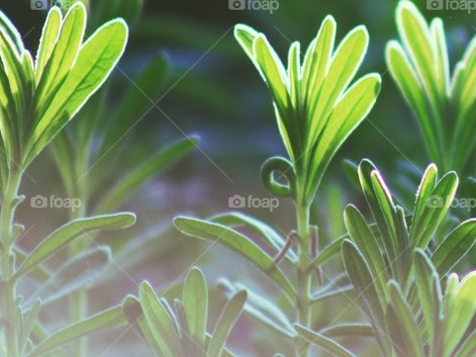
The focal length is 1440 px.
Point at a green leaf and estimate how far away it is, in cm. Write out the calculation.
Position in the image: (80, 81)
Edge pixels: (27, 158), (124, 21)
Span in pixels = √((124 - 27)² + (158 - 21)²) = 168 px
Actual span ≈ 2.8 cm
Depth = focal length · actual span / span in pixels = 1440 · 2.8 / 168 = 24.0 cm
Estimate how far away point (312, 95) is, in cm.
24.3
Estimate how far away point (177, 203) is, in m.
0.35
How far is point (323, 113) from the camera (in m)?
0.24
